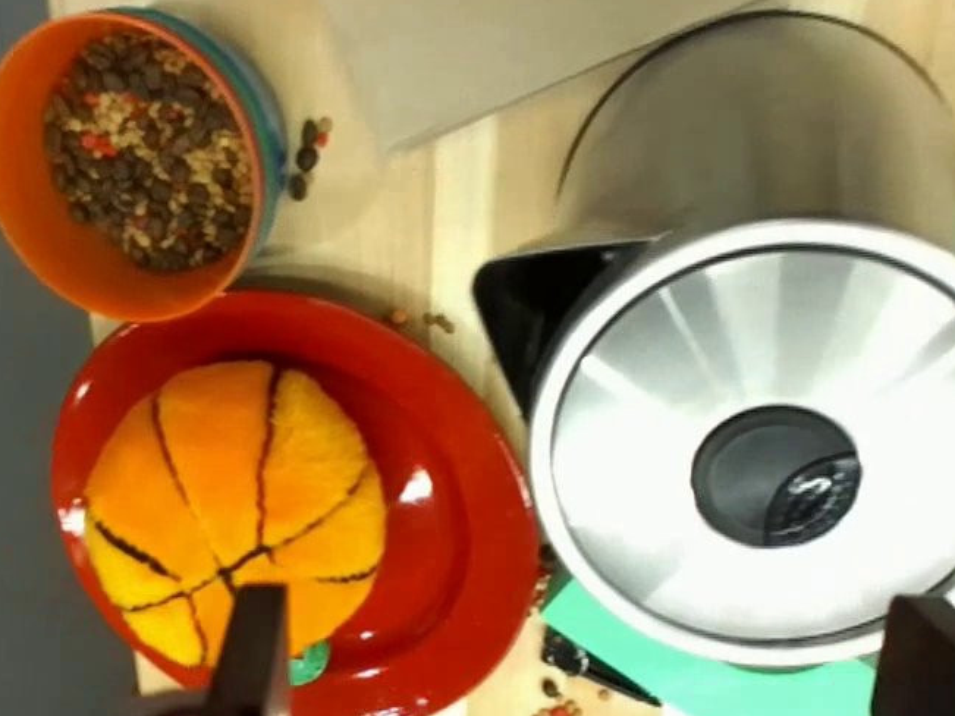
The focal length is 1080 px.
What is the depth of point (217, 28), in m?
0.457
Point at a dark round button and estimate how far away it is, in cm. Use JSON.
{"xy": [775, 477], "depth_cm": 25.3}
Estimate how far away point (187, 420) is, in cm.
46.7
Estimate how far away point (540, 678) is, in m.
0.580
